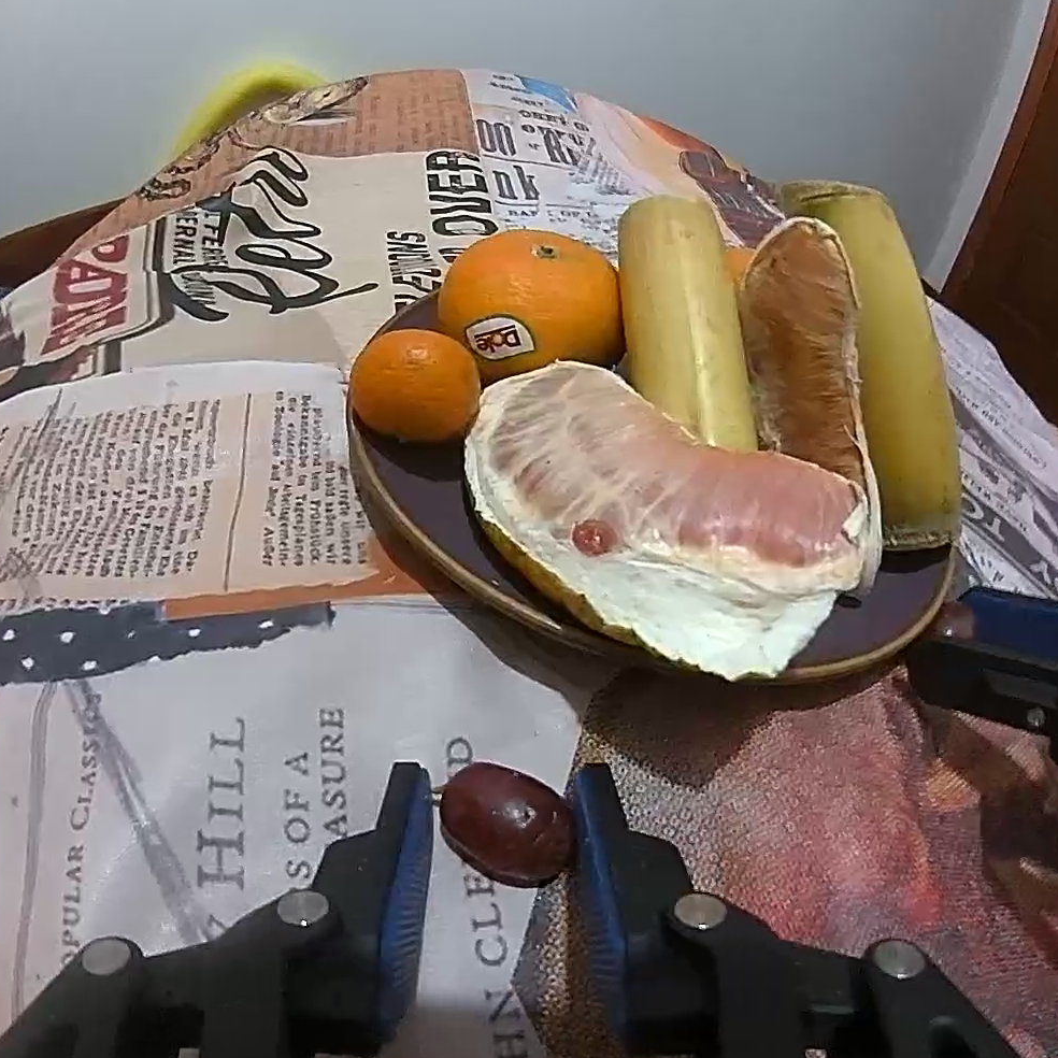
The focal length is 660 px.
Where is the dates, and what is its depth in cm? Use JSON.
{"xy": [508, 824], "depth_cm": 11.4}
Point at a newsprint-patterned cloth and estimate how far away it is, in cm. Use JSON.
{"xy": [97, 527], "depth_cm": 15.2}
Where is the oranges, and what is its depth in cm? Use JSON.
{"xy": [532, 296], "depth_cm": 17.4}
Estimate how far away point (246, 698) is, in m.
0.127
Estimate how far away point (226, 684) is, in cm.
12.8
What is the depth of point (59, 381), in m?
0.182
